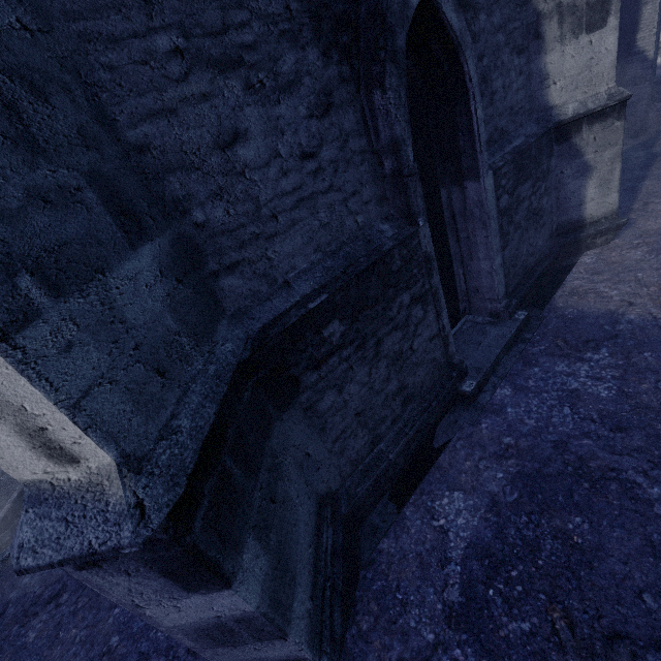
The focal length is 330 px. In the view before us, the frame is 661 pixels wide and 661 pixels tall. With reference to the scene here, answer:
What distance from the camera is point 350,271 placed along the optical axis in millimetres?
3008

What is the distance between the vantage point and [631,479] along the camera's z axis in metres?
3.01

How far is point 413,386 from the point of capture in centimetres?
390

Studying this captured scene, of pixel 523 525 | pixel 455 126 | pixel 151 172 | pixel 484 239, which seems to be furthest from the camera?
pixel 484 239

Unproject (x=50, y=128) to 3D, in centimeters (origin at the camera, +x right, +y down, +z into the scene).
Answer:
(-128, -92, 150)

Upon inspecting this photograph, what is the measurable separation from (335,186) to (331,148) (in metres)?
0.31

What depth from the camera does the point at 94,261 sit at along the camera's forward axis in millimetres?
1544

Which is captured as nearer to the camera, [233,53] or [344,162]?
[233,53]

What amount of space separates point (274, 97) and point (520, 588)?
4301 mm

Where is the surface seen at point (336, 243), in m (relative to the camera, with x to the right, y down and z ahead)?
(0.05, -0.82, 3.09)

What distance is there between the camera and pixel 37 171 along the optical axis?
139 centimetres

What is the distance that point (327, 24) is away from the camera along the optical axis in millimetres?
2664

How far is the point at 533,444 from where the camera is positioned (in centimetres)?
359

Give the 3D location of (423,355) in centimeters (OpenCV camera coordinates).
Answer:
(111, 30, 393)

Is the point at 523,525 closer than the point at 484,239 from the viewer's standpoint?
Yes

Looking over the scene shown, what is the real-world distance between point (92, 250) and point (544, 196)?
6433 millimetres

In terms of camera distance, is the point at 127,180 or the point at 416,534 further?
the point at 416,534

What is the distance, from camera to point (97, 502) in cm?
137

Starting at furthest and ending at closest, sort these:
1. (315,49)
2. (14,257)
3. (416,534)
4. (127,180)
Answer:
(416,534) → (315,49) → (127,180) → (14,257)

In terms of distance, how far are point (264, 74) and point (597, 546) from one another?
452 centimetres

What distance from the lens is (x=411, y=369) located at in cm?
381

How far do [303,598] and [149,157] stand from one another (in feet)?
10.3

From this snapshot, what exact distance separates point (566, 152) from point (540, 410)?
447cm
